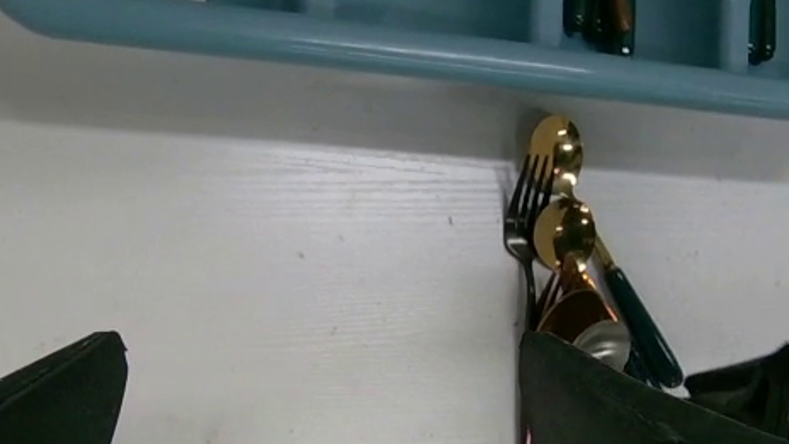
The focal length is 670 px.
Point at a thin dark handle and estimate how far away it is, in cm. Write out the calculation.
Position in the image: (653, 349)
Opposite edges: (608, 271), (676, 387)
Span in pixels = √((676 − 608)² + (387 − 271)²) = 134 px
Actual span ≈ 8.3 cm
Depth = focal length × actual span / span in pixels = 670 × 8.3 / 134 = 41.5 cm
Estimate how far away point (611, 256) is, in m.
0.404
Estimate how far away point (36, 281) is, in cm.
32.6
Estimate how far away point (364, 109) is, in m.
0.369
